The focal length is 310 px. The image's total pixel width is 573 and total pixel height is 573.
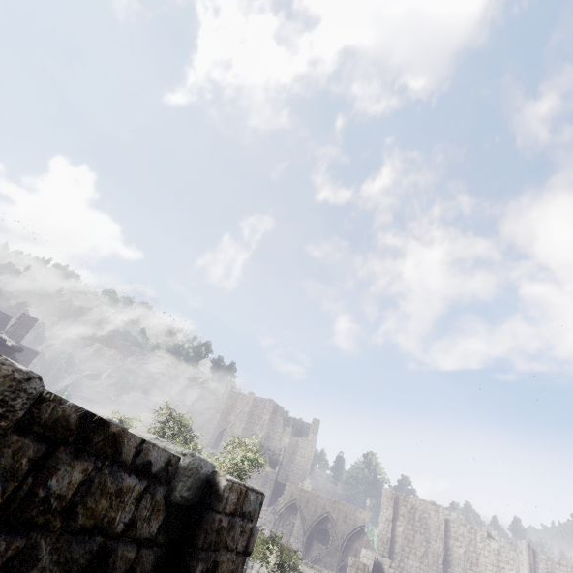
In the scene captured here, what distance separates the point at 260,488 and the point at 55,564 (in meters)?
52.9

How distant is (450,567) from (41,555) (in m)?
42.1

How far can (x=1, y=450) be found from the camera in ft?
6.22

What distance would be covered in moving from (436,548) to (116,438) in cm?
4149

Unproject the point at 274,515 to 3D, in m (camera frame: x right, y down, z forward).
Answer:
(-1.39, 27.00, 36.73)

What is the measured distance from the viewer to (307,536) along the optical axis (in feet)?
115

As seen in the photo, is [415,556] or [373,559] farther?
[415,556]

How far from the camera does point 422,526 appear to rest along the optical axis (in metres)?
32.9

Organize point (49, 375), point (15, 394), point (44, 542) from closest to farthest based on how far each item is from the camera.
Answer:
point (15, 394)
point (44, 542)
point (49, 375)

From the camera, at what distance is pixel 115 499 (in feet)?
8.63

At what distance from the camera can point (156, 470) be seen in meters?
3.03

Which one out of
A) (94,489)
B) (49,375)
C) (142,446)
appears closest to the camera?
(94,489)

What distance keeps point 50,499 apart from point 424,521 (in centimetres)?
4220

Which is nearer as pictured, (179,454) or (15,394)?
(15,394)

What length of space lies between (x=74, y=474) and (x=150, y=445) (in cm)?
71

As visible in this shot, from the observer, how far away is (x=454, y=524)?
32202 mm

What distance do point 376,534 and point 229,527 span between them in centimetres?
5674

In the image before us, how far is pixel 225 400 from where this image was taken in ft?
208

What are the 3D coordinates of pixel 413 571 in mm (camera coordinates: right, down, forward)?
(12715, 28517, 31061)

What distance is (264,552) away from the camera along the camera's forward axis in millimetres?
8828

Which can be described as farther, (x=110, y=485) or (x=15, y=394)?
(x=110, y=485)

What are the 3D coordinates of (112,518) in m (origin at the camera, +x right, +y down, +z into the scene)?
(-1.44, 1.93, 2.61)

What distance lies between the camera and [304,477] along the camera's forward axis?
182 ft
